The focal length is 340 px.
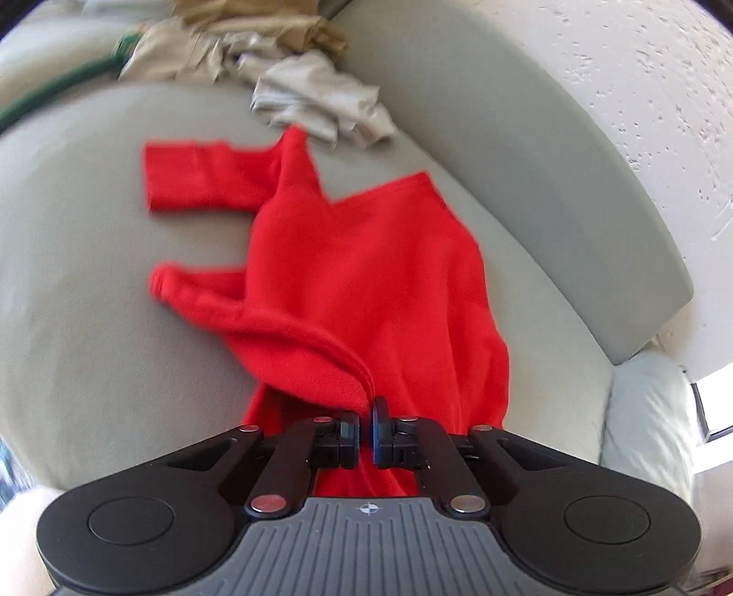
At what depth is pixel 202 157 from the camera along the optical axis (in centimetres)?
23.0

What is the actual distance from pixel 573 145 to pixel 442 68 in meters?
0.252

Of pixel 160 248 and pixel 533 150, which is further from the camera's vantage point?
pixel 533 150

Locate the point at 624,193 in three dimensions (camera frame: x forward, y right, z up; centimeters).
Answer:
(43.2, 43.7, 22.1)

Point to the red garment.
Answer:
[367, 274]

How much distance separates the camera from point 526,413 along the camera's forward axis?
31.3cm

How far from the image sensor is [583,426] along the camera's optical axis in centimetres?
37.5

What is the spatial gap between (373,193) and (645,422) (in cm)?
56.5

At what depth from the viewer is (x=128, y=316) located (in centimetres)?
15.3

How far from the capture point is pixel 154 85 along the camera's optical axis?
0.836 feet

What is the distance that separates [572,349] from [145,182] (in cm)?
54.7

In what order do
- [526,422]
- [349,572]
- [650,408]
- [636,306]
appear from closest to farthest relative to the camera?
1. [349,572]
2. [526,422]
3. [650,408]
4. [636,306]

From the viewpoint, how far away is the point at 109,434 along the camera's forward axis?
4.80 inches

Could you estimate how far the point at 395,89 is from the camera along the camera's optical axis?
18.64 inches

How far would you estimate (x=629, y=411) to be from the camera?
1.469 ft

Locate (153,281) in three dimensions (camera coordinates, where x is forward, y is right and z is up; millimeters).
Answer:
(166, -125, 23)

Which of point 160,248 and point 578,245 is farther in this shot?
point 578,245

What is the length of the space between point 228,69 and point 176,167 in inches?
8.89
